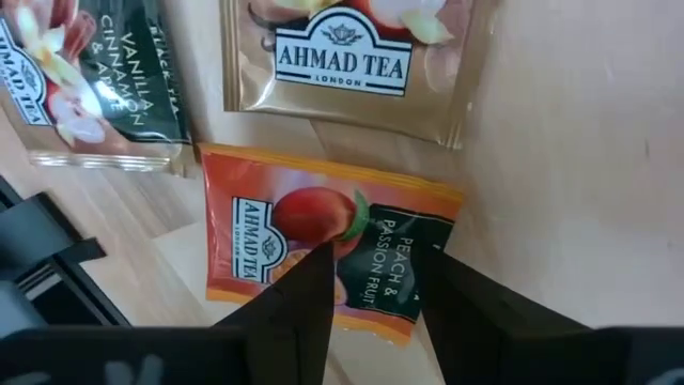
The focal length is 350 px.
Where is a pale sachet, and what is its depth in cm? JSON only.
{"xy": [353, 64], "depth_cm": 7.2}
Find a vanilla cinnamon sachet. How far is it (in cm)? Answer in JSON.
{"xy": [92, 79], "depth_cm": 8.8}
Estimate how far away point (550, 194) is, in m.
0.078
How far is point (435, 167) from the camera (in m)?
0.081
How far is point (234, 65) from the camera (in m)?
0.077
